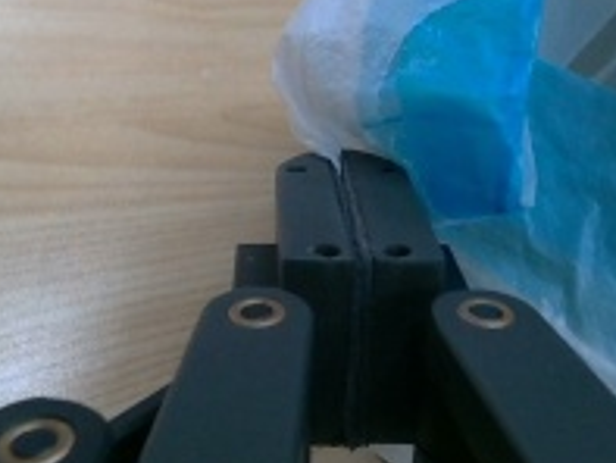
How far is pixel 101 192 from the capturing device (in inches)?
7.14

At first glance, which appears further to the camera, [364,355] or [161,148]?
[161,148]

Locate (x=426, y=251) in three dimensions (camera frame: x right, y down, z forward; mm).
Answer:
(16, 3, 90)

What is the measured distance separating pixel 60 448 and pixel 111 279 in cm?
11.1

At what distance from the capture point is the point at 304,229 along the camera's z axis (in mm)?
95

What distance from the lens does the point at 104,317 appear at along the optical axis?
163mm

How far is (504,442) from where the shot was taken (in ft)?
0.200

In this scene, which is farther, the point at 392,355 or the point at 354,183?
the point at 354,183

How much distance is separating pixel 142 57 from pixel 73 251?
0.251ft

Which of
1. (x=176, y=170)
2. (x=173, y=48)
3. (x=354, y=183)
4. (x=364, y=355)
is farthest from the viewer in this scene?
(x=173, y=48)

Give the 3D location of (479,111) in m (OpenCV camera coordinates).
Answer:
(0.031, -0.022, 0.124)

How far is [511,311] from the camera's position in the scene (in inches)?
3.14

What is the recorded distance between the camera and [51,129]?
184mm

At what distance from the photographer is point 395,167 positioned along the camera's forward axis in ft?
0.417

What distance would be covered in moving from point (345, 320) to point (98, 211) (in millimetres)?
109

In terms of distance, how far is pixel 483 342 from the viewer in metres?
0.073

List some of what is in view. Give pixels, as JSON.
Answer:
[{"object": "bag", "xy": [598, 170]}]

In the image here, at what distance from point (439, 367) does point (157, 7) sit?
191 millimetres
